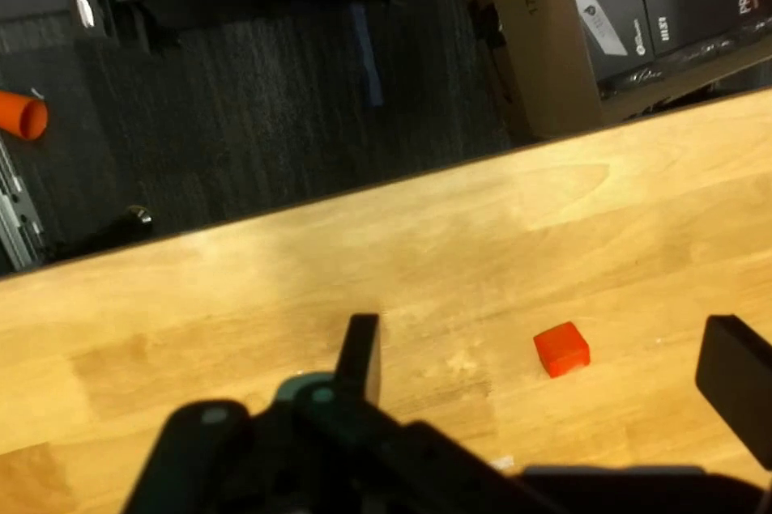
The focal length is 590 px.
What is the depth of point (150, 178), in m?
1.184
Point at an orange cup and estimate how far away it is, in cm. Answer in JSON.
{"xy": [17, 112], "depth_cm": 104.1}
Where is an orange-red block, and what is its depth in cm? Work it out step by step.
Position in the image: (565, 354)
Edge pixels: (539, 358), (585, 340)
Apparent size = sqrt((585 - 539)**2 + (358 - 340)**2) = 49 px
Physical size ~ 4.8 cm
Depth = focal length * physical size / apparent size = 590 * 4.8 / 49 = 57.8 cm
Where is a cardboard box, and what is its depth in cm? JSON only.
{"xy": [528, 31], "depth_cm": 101.0}
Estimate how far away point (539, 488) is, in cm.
9.4
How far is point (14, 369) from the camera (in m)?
0.523
